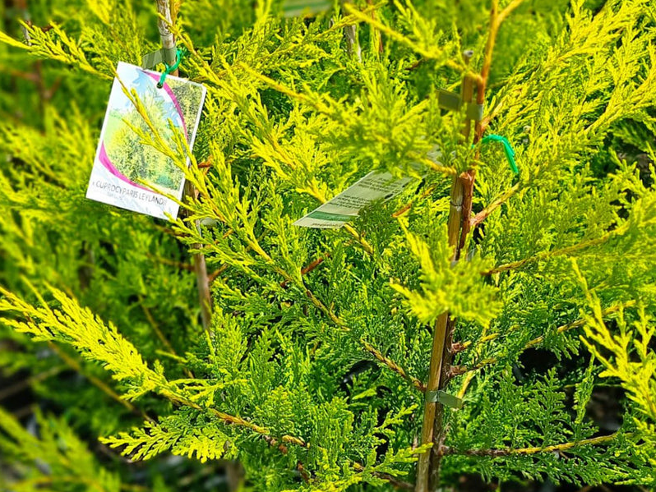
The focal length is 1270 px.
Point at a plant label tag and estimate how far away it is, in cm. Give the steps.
Location: (145, 141)
Opposite edges: (129, 210), (159, 73)
Size in pixels = √((159 − 129)² + (210 − 73)²) = 140 px
Actual size ≈ 12.2 cm
Distance from the camera = focal length × actual size ÷ size in pixels = 1270 × 12.2 ÷ 140 = 110.7 cm
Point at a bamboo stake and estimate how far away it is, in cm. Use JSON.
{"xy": [169, 62], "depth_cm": 110.2}
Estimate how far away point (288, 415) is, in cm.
103.6
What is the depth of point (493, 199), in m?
1.02
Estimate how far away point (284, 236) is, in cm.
102.8
